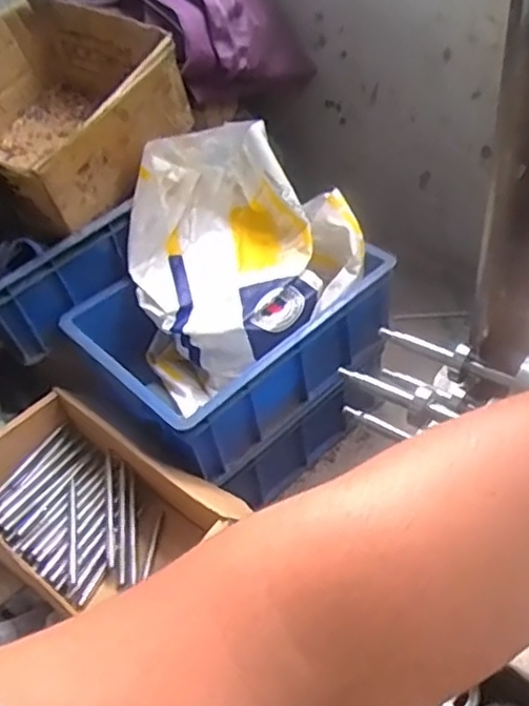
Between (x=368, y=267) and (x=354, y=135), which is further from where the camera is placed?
(x=354, y=135)

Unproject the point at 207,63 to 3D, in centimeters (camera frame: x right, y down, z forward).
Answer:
(-8.5, -44.2, 108.3)

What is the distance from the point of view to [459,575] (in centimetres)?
21.7

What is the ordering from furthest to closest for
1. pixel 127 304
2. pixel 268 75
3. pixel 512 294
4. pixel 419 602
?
pixel 268 75 → pixel 127 304 → pixel 512 294 → pixel 419 602

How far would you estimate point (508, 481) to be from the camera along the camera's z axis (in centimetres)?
23.6

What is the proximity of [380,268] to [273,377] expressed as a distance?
22.2cm

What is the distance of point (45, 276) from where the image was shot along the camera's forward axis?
95.5 centimetres

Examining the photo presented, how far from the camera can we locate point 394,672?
0.717ft

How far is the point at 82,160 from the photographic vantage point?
0.919m

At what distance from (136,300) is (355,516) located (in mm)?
861

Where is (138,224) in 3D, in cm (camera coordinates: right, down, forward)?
(-17.5, -17.9, 99.2)

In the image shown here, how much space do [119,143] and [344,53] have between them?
0.500 meters

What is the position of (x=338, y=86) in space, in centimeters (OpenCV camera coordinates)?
(13.7, -49.0, 128.6)

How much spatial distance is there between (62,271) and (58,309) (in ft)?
0.191

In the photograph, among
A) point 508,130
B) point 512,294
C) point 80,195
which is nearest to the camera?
point 508,130

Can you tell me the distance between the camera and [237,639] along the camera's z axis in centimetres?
20.7

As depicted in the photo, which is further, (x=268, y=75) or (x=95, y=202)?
(x=268, y=75)

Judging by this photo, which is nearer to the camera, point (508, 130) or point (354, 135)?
point (508, 130)

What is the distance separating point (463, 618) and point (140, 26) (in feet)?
3.169

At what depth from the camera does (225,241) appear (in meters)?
1.100

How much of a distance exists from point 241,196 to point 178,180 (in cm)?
12.3

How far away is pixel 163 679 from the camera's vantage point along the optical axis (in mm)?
201

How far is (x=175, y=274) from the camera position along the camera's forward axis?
1.026 meters
